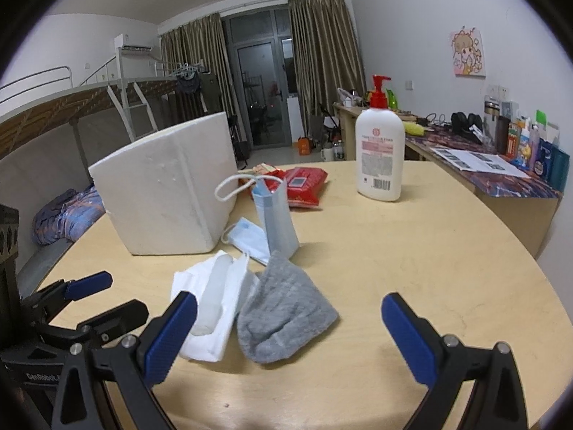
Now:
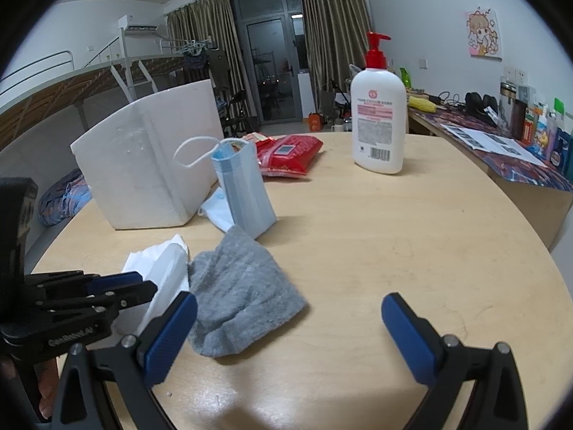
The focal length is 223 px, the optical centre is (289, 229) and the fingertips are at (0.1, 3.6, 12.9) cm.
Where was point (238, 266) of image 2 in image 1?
[283, 286]
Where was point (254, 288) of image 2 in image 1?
[300, 303]
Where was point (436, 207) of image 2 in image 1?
[432, 229]
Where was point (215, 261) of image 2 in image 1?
[263, 282]
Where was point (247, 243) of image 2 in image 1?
[290, 267]
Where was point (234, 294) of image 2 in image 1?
[281, 309]
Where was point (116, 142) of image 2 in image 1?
[146, 170]
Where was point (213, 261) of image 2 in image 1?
[263, 282]
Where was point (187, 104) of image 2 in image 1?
[210, 137]
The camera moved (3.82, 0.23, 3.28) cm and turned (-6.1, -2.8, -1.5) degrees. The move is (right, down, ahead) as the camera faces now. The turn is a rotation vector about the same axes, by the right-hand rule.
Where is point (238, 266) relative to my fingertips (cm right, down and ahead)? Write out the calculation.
Match in image 1: (283, 286)
Lens distortion: small
Corrected for the turn = (283, 286) rotated by (6.1, 2.8, 1.5) degrees = (293, 261)
Shift in x = 293 - 238 = 55 px
Pixels from centre = 293 - 289 = 4 px
Depth = (focal length * move right - pixels from centre * move ahead) / shift = (223 * 3.82 - 4 * 3.28) / 55 = (851.86 - 13.12) / 55 = 838.74 / 55 = 15.2 cm
Right of the camera = (x - centre x) * depth / focal length = (238 - 289) * 15.2 / 223 = -3.5 cm
Down from the camera = (y - centre y) * depth / focal length = (266 - 229) * 15.2 / 223 = 2.5 cm
From the fingertips = (right, down, depth) - fingertips = (-3.5, 2.5, 15.2) - (0.1, 3.6, 12.9) = (-3.6, -1.1, 2.3) cm
Between the fingers? no
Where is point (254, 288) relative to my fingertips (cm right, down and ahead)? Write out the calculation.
Match in image 1: (300, 303)
Lens distortion: small
Corrected for the turn = (300, 303) rotated by (6.1, 2.8, 1.5) degrees = (309, 278)
Shift in x = 309 - 254 = 55 px
Pixels from centre = 309 - 289 = 20 px
Depth = (focal length * move right - pixels from centre * move ahead) / shift = (223 * 3.82 - 20 * 3.28) / 55 = (851.86 - 65.6) / 55 = 786.26 / 55 = 14.3 cm
Right of the camera = (x - centre x) * depth / focal length = (254 - 289) * 14.3 / 223 = -2.2 cm
Down from the camera = (y - centre y) * depth / focal length = (288 - 229) * 14.3 / 223 = 3.8 cm
From the fingertips = (right, down, depth) - fingertips = (-2.2, 3.8, 14.3) - (0.1, 3.6, 12.9) = (-2.3, 0.2, 1.4) cm
Between the fingers? maybe
